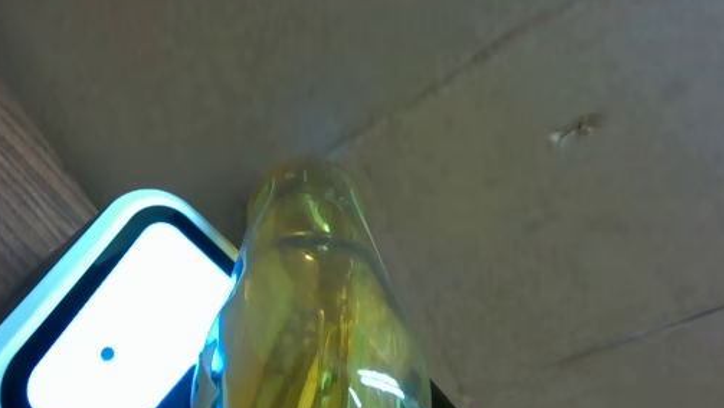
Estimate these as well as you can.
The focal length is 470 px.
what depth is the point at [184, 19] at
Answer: Its depth is about 22.3 cm.
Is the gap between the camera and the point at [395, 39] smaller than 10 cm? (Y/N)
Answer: N
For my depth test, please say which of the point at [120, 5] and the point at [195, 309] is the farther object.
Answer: The point at [120, 5] is further.
